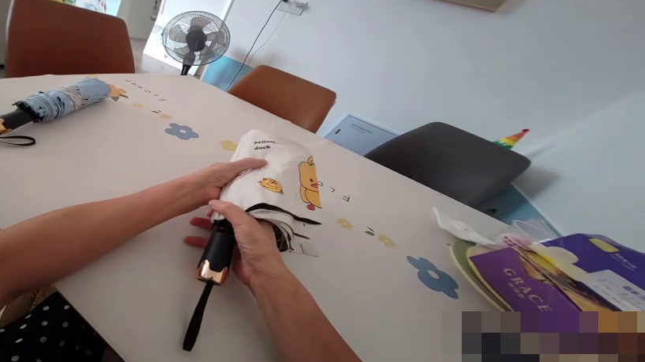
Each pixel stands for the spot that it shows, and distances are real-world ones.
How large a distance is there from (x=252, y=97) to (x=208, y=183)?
745 millimetres

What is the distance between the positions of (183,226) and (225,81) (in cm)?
184.7

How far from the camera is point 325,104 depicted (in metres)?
1.009

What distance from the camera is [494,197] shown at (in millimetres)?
1619

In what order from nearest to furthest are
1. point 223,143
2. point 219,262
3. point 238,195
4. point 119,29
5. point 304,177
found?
1. point 219,262
2. point 238,195
3. point 304,177
4. point 223,143
5. point 119,29

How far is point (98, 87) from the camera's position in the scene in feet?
1.148

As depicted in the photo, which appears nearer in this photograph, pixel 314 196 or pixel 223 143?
pixel 314 196

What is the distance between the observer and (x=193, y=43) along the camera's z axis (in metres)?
1.263

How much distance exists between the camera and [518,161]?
1.577 meters

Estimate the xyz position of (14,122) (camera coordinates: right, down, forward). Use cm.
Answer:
(-43.0, -10.7, 20.6)

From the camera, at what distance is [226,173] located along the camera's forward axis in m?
0.307

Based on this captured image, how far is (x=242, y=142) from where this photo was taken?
38.2cm

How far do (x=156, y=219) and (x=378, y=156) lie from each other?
1.377 metres

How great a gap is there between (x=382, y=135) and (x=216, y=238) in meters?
1.784

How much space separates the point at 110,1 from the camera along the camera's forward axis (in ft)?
7.489

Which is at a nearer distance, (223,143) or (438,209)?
(223,143)

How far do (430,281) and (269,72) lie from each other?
919 mm

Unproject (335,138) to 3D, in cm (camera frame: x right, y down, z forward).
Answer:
(8.6, -39.3, 190.7)

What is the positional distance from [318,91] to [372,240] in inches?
29.18

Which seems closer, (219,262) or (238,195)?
(219,262)

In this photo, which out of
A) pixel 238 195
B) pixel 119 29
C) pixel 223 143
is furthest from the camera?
pixel 119 29

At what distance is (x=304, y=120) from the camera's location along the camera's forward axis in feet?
3.134

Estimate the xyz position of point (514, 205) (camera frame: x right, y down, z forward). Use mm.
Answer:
(789, 124, 1674)
